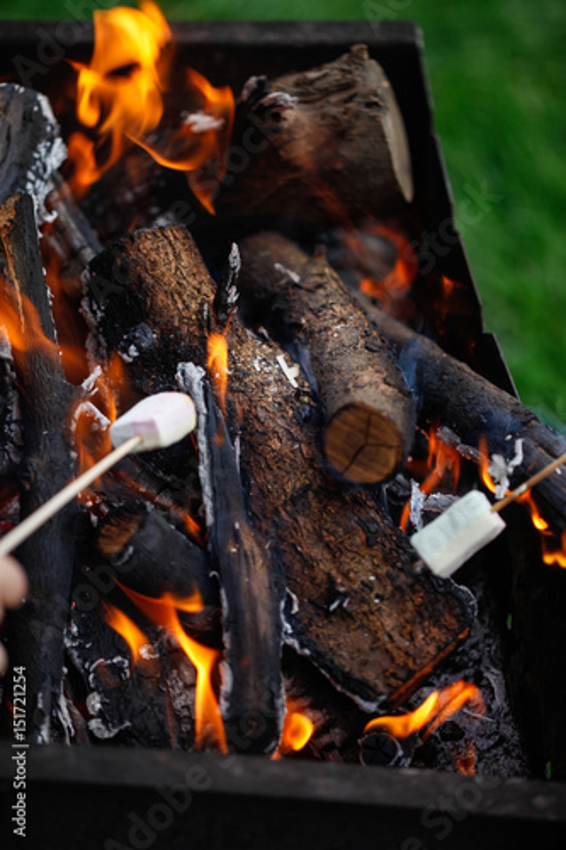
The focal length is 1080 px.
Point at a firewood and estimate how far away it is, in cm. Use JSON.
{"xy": [288, 480], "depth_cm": 50.1}
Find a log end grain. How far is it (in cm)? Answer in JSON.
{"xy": [362, 444], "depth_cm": 48.1}
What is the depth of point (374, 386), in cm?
49.5
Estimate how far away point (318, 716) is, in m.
0.48
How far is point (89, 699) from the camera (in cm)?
47.5
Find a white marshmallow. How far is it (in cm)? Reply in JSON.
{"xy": [458, 534], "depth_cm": 46.2}
